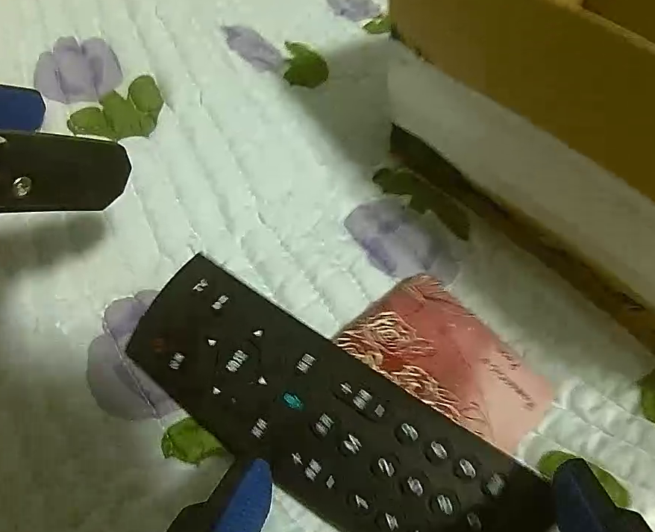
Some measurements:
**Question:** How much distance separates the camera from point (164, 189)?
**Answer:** approximately 17.0 cm

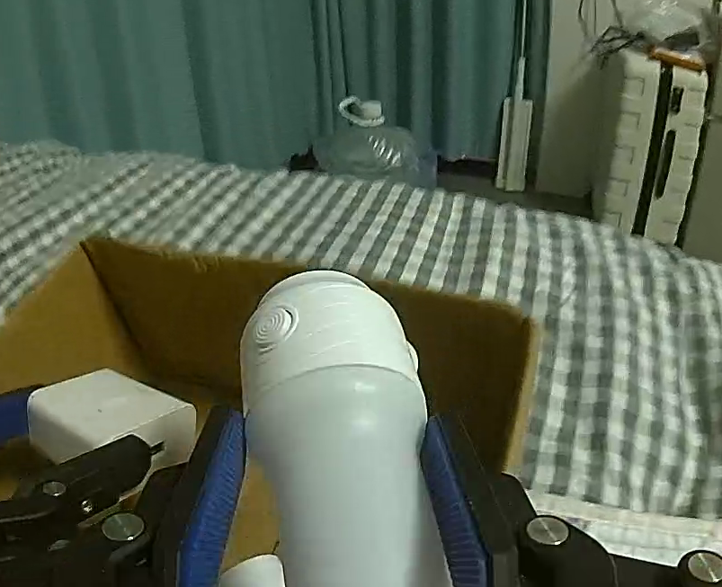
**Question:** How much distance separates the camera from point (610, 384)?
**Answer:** approximately 29.8 cm

